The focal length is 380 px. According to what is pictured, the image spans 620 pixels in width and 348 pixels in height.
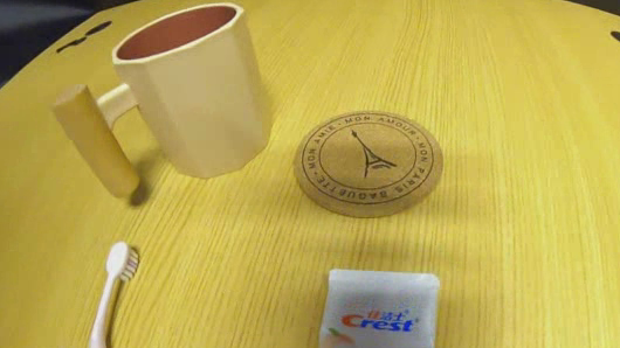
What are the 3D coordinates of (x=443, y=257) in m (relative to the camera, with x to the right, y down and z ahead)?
(0.066, 0.046, 0.172)

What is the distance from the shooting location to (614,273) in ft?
0.471

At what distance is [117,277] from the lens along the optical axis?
0.188m

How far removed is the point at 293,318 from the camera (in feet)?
0.533

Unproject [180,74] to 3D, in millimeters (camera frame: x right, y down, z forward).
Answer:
(-68, -60, 182)

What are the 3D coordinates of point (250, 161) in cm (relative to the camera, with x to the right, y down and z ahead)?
(-3.9, -1.0, 24.3)

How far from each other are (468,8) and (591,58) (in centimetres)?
16.2

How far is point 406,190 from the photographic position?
205 millimetres

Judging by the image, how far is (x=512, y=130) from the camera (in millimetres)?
230

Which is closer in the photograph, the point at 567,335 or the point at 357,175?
the point at 567,335

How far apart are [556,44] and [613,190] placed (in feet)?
0.761

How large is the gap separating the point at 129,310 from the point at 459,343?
6.84 inches

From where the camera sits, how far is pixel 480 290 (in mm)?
155

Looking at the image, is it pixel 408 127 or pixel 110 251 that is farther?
pixel 408 127

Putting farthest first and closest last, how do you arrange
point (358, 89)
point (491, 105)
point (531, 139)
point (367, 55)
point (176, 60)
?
point (367, 55)
point (358, 89)
point (491, 105)
point (531, 139)
point (176, 60)

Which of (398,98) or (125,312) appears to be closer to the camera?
(125,312)

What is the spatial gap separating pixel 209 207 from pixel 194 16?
5.53 inches

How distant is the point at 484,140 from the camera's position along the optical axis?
22.6 centimetres

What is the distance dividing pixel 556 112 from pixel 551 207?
4.28 inches

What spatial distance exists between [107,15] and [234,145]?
657 millimetres

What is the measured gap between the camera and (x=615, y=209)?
17.2 centimetres

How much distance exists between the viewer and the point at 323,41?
0.352 m

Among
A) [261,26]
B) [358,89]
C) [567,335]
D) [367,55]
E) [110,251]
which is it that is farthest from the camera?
[261,26]
